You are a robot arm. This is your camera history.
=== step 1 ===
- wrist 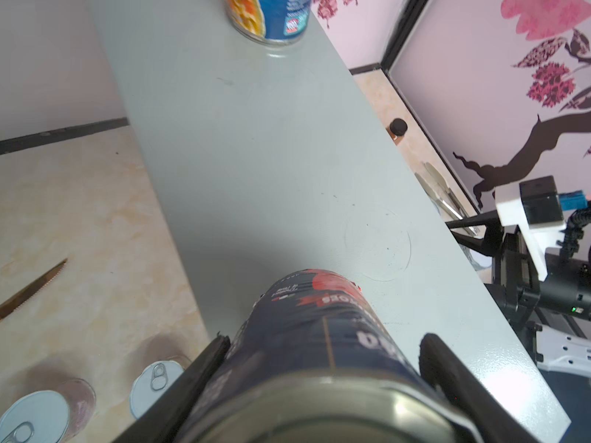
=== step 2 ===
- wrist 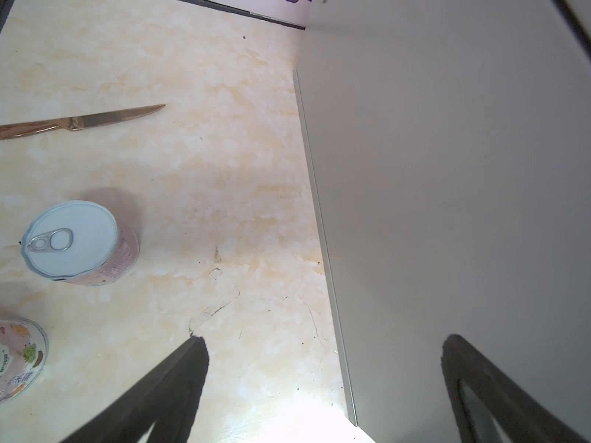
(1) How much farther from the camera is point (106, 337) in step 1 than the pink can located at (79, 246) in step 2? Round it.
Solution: 0.18m
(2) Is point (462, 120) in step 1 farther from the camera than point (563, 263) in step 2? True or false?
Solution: true
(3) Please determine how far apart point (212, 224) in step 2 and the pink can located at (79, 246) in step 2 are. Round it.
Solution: 0.13m
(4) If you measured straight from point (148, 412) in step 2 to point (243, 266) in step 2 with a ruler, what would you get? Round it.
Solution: 0.28m
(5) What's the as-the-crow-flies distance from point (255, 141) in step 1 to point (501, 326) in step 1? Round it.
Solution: 0.25m
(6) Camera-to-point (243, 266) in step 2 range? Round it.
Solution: 0.35m
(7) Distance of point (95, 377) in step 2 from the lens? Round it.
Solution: 0.29m
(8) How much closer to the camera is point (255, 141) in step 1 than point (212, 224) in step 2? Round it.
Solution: 0.15m
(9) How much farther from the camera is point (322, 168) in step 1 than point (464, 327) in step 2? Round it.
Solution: 0.06m
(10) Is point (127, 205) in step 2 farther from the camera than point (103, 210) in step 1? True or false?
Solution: false
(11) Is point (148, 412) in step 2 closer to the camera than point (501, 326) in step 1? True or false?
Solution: true
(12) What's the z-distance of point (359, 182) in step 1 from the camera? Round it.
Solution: 0.22m
